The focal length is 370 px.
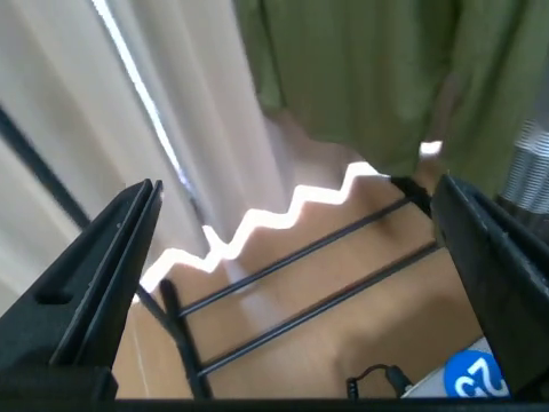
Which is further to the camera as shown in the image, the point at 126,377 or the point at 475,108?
the point at 126,377

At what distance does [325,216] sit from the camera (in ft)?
3.448

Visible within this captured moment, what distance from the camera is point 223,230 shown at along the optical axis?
3.238 ft

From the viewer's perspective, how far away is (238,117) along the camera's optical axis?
81.1cm

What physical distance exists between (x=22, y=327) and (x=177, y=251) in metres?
0.944

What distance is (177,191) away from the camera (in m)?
0.837

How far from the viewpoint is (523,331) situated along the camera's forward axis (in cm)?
10.7

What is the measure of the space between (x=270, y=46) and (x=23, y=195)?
1.820 feet

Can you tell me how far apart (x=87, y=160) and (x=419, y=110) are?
0.617 metres

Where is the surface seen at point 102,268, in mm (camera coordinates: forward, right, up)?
(109, -50, -18)

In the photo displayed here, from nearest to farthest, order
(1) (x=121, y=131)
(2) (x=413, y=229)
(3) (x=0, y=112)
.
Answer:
(3) (x=0, y=112)
(1) (x=121, y=131)
(2) (x=413, y=229)

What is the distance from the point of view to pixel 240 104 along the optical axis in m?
0.785

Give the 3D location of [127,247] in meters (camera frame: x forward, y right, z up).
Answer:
(0.123, -0.049, -0.014)

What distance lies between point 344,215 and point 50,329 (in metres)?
0.987

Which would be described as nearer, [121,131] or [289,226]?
[121,131]

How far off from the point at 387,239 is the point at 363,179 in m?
0.218

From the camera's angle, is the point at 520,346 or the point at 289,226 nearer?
the point at 520,346

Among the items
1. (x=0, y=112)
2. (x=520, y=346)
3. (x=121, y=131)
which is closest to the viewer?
(x=520, y=346)

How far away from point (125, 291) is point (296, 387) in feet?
2.484

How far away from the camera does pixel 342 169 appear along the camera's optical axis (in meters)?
1.046

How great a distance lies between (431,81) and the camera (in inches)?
18.59

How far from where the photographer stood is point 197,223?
0.934m

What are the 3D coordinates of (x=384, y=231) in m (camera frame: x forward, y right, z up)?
(0.994, 0.292, -0.068)
